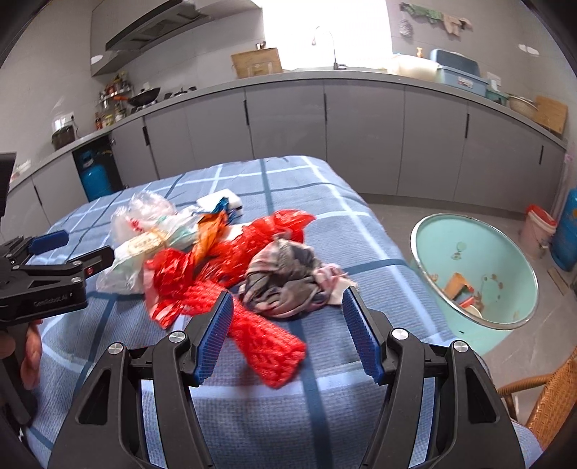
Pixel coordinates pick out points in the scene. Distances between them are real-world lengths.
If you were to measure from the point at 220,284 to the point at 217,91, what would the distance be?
4.057 feet

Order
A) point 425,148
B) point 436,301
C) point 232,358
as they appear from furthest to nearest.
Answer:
point 425,148 > point 436,301 > point 232,358

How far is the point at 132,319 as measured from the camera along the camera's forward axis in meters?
0.18

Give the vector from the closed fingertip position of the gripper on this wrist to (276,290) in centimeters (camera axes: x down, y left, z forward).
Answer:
(0.6, 0.8, 4.3)

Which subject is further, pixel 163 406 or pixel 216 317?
pixel 216 317

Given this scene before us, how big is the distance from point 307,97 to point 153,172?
4.028ft

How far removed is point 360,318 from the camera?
88 millimetres

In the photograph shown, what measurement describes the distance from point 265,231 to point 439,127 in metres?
1.23

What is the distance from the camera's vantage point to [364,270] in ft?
0.69

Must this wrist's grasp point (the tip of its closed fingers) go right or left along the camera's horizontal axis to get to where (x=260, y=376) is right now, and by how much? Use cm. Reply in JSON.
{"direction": "left", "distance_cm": 1.9}

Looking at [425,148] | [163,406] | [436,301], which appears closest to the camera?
[163,406]

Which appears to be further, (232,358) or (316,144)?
(316,144)

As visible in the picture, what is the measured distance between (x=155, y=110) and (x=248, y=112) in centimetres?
69.6

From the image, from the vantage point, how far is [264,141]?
1.18 metres

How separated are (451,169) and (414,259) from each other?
3.960 feet

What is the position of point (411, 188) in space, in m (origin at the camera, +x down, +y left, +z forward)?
(-0.283, -0.744, 1.144)

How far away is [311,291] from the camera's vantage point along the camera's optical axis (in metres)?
0.17

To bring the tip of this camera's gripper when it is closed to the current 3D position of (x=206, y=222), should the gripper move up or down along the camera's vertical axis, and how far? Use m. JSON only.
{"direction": "up", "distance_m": 0.053}

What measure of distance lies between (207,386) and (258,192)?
31.6 centimetres

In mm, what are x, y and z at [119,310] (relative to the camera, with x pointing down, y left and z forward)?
(82, 185, 188)

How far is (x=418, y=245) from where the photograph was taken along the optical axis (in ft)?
0.88

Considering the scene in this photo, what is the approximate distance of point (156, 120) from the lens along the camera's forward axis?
118.7 centimetres

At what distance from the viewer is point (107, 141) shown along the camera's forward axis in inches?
52.08

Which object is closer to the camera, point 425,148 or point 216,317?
point 216,317

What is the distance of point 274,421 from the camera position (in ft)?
0.35

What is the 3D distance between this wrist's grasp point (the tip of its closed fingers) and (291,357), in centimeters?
3.9

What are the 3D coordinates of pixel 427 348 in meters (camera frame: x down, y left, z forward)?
(0.044, -0.057, 0.067)
